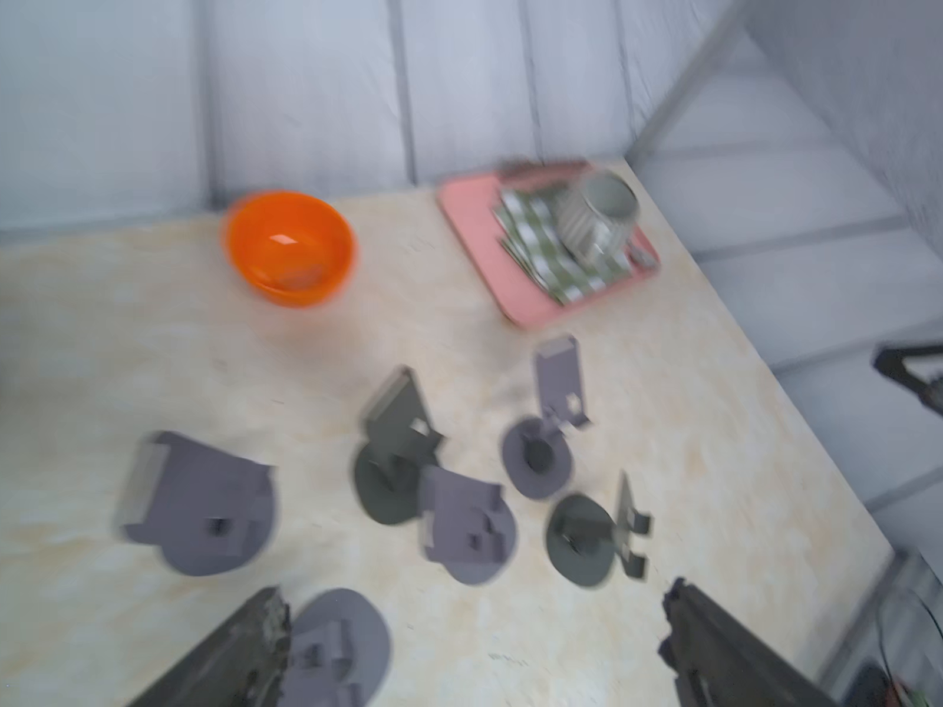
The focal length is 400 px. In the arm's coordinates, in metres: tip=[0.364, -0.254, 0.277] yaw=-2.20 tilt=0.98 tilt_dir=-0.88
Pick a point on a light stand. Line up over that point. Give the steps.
Light stand: pixel (334, 649)
Spot straight below the gripper: (355, 591)
Error right in the picture: about -0.012 m
Error up in the picture: about -0.037 m
Picture right, in the arm's axes = (cos(yaw), sin(yaw)) = (cos(-2.20), sin(-2.20)) = (-0.589, -0.808)
Picture up, in the arm's axes = (-sin(yaw), cos(yaw)) = (0.808, -0.589)
Move = error right * picture right + error up * picture up = -0.012 * (-0.589, -0.808) + (-0.037) * (0.808, -0.589) = (-0.023, 0.031) m
New position = tip + move = (0.364, -0.254) + (-0.023, 0.031) = (0.341, -0.223) m
Distance to move = sqrt((-0.023)^2 + 0.031^2) = 0.039 m
Already lined up (within 0.02 m)? 0.039 >= 0.02, so no
